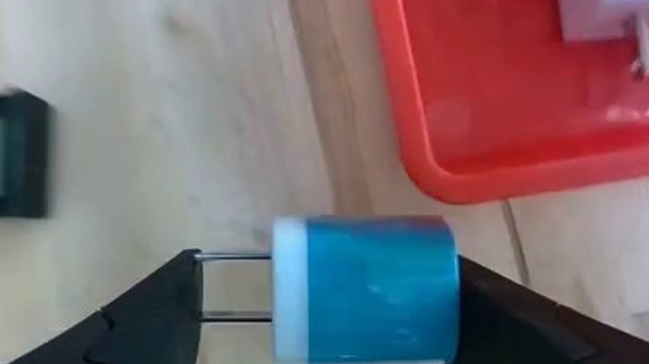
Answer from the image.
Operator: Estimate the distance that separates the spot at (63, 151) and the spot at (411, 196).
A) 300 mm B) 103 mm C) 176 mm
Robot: B
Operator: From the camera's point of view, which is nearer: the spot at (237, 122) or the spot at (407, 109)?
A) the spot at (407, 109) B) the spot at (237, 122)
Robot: A
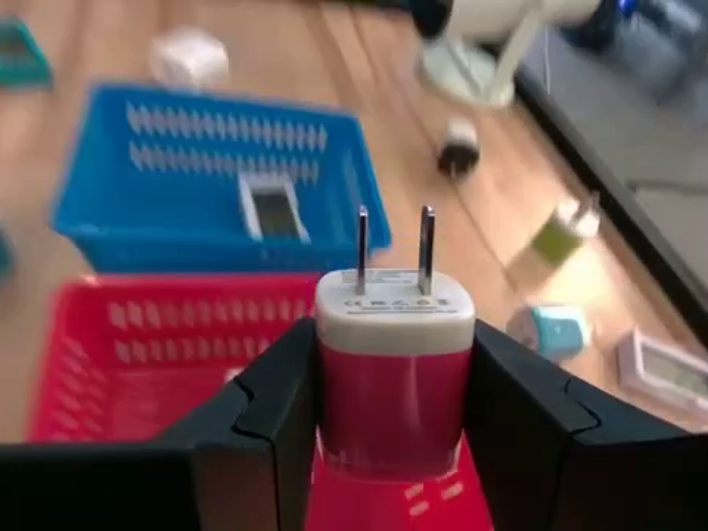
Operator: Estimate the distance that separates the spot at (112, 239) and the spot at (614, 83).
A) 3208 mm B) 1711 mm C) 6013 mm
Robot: A
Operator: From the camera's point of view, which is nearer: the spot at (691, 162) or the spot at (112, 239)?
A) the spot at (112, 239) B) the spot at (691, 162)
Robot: A
